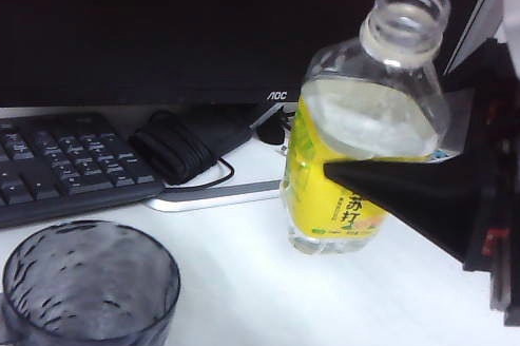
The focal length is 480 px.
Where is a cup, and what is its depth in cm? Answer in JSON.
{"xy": [84, 306], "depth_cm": 22.7}
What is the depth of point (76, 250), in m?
0.207
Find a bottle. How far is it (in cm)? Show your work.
Pixel: (370, 104)
Opposite edges: (298, 101), (442, 135)
Span in the image = √((442 - 298)² + (135 - 101)²) = 148 px
Real span ≈ 7.1 cm
Distance = focal length × real span / span in the image = 480 × 7.1 / 148 = 23.0 cm
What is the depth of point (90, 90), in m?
0.374
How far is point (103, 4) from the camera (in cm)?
33.7
